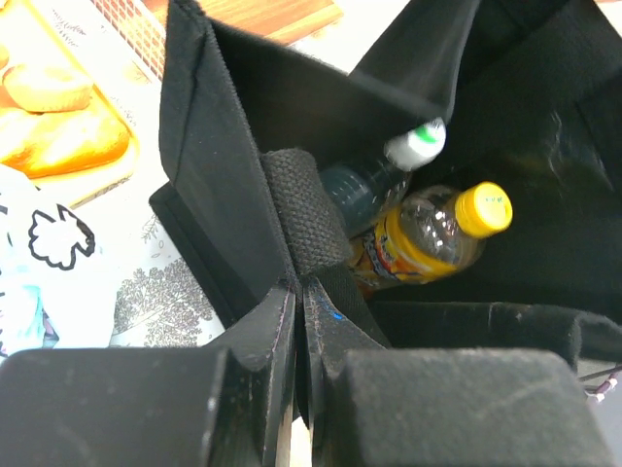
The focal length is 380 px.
- Which sits in front relative to the camera, the surface at (x=314, y=232) or the surface at (x=96, y=16)? Reply in plain English.
- Closer: the surface at (x=314, y=232)
- i need the depth for the surface at (x=594, y=304)
Report lengths in inches. Reply in plain English.
- That's 8.6 inches.
- Tell me the distance between the camera and the surface at (x=187, y=49). Report lengths in inches. Reply in plain English.
- Around 4.6 inches.
- How far is the surface at (x=96, y=16) located from the surface at (x=594, y=304)? Report lengths in inches. Reply in plain English.
- About 20.5 inches, straight-line.
- Report the point-to-point distance between the surface at (x=476, y=190) and the surface at (x=457, y=207). Report lengths in inches. Reply in plain English.
- Just about 0.6 inches.
- How far away does the surface at (x=457, y=207) sit from the point where this was shot? Report lengths in inches. Reply in plain English.
- It's 9.8 inches away.
- distance from camera to the surface at (x=526, y=164)? Report lengths in inches. Reply in plain English.
- Its depth is about 9.3 inches.
